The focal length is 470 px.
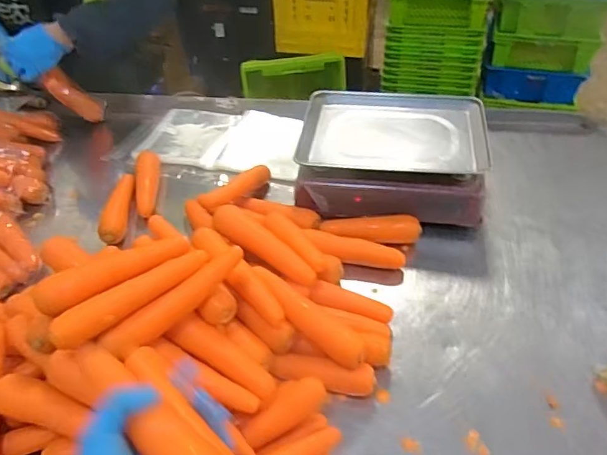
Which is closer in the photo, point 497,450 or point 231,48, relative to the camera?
point 497,450

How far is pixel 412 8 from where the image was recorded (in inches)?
73.57

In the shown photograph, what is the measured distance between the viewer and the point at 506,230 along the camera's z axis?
814 mm

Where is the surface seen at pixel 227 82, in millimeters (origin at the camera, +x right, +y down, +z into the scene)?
(-345, -663, 2161)

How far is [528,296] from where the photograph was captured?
2.366ft

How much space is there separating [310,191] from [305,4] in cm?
137.2

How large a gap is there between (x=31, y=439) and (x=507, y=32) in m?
2.00

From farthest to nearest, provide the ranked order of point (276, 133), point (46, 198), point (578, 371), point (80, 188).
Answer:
point (80, 188)
point (276, 133)
point (46, 198)
point (578, 371)

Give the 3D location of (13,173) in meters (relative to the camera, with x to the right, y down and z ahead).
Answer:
(-0.555, -0.103, 0.906)

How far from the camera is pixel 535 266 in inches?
29.88

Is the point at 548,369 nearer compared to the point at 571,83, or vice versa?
the point at 548,369

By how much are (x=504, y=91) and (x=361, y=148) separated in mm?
1453

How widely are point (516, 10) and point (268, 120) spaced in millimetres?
1289

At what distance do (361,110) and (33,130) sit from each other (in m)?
0.71

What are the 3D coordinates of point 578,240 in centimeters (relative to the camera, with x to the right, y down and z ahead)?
(45.8, 2.1, 79.3)

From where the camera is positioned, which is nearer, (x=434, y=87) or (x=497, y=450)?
(x=497, y=450)

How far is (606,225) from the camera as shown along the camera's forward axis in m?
0.82

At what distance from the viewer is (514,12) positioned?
5.954ft

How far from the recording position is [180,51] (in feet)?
6.84

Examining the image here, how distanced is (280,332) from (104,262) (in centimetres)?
24.1

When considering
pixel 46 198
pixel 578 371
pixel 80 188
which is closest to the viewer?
pixel 578 371

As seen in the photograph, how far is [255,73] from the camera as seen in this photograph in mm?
1778

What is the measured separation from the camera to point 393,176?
82.1 centimetres
